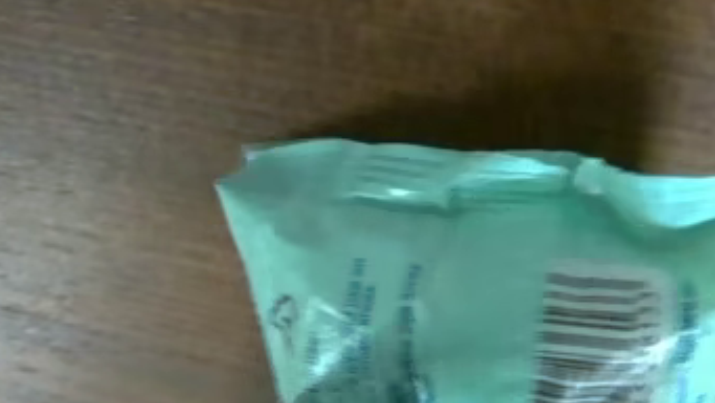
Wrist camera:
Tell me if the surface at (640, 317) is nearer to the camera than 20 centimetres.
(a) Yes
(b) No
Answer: (a) Yes
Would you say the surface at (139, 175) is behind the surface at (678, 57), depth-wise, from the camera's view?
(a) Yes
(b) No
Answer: (a) Yes
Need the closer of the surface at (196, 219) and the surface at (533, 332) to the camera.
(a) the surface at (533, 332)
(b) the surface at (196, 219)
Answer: (a) the surface at (533, 332)
